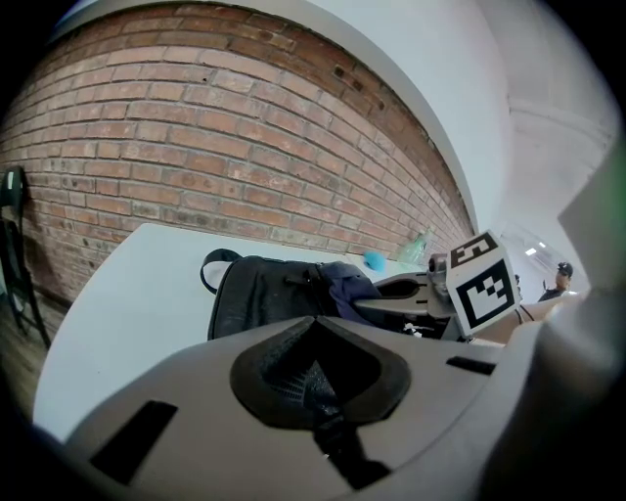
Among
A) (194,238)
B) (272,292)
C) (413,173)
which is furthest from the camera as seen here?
(413,173)

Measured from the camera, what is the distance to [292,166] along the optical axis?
0.421 m

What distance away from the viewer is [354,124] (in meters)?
0.404

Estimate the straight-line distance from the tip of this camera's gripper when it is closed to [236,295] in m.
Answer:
0.117

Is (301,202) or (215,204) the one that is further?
(301,202)

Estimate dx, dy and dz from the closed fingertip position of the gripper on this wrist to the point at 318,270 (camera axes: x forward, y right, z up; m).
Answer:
(0.151, 0.002, 0.012)

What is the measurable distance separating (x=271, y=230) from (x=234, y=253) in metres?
0.206

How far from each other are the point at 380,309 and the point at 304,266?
5.79 inches

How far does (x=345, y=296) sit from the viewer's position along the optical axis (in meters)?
0.200

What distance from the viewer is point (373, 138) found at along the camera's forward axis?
448 mm

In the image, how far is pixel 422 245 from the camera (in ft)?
2.584

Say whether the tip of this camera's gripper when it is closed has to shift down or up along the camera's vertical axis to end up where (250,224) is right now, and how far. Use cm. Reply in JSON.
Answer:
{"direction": "up", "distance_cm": 13.0}

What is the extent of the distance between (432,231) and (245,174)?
1.264m

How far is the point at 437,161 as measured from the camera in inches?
24.01

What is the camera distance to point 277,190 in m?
0.443

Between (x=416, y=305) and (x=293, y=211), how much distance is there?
450 mm

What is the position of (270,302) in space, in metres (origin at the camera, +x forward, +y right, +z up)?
(0.175, -0.053, -0.070)

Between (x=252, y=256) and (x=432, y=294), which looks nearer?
(x=432, y=294)

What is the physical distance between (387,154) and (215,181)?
2.070 feet

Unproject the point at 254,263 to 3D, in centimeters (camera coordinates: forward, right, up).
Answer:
(23.0, -9.4, -2.7)

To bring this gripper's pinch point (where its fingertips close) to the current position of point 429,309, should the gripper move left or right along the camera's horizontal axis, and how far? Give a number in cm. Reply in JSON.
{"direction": "right", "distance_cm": 11.4}

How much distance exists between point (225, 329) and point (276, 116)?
0.493m

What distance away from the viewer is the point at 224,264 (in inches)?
13.22

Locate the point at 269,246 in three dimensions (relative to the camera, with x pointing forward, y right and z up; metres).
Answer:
(0.516, -0.155, 0.004)

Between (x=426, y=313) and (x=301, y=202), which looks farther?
(x=301, y=202)

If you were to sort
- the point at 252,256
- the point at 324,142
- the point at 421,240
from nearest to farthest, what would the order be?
the point at 252,256, the point at 324,142, the point at 421,240

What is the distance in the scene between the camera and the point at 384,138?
0.460 meters
